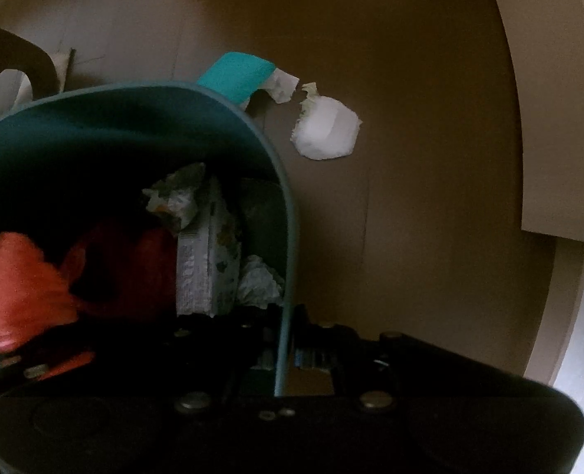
80 centimetres — is the surface at (x=100, y=57) closer than that to the camera? Answer: Yes.
distance camera the surface at (x=264, y=3) Answer: Approx. 36.0 centimetres.
Would the surface at (x=392, y=68) be more than 20 centimetres from the camera in this shot? Answer: Yes.
